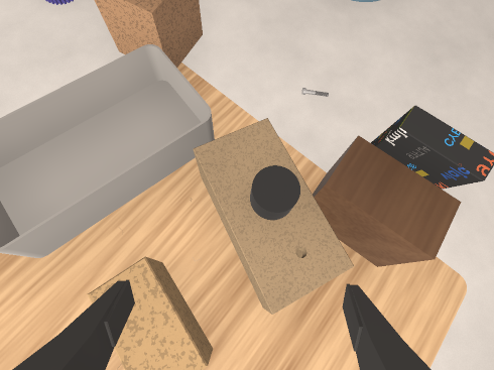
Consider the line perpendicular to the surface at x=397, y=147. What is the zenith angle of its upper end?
approx. 76 deg

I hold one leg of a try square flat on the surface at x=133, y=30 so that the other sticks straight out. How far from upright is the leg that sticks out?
approx. 90 deg

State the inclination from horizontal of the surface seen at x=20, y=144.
approx. 90 deg

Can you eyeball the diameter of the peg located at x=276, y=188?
approx. 2.8 cm

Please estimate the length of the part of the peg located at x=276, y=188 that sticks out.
approx. 2.1 cm

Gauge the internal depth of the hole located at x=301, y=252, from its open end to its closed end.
approx. 1.2 cm

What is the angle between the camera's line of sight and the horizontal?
approx. 72 deg

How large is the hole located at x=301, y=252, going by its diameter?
approx. 0.7 cm

